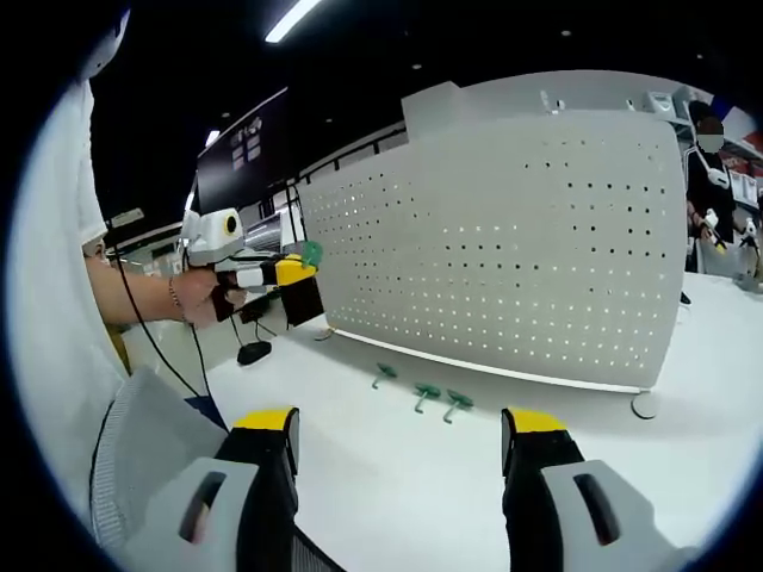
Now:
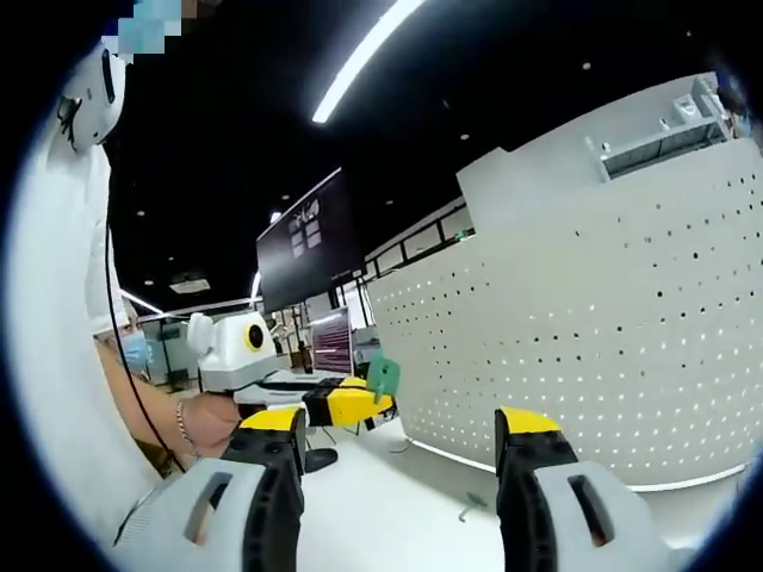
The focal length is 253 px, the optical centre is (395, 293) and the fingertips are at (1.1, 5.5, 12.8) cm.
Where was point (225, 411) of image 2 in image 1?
[207, 279]
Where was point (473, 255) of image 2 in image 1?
[406, 164]
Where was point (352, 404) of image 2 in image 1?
[290, 269]
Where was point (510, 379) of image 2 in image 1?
[431, 278]
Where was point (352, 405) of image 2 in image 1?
[290, 270]
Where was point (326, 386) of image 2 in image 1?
[275, 258]
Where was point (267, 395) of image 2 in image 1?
[236, 265]
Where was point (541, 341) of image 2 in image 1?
[466, 248]
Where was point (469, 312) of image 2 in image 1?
[397, 216]
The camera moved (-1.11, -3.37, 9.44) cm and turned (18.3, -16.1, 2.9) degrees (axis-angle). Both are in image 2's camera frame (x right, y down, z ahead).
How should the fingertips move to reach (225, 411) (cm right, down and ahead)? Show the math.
Same point in image 1: (207, 279)
Lens distortion: too large to triangulate
Depth ≈ 16.7 cm
Right of the camera ≈ -15.0 cm
Down from the camera ≈ 10.5 cm
Offset = (right, down, depth) − fingertips = (-15.0, 10.5, 16.7) − (1.1, 5.5, 12.8) = (-16.1, 5.0, 3.9) cm
If I closed now, would that point be between the fingertips? no
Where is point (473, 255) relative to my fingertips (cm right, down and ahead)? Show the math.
Same point in image 1: (406, 164)
Lens distortion: too large to triangulate
Depth ≈ 31.7 cm
Right of the camera ≈ 10.2 cm
Down from the camera ≈ -4.9 cm
Offset = (right, down, depth) − fingertips = (10.2, -4.9, 31.7) − (1.1, 5.5, 12.8) = (9.1, -10.4, 18.9) cm
If I closed now, would that point be between the fingertips? no
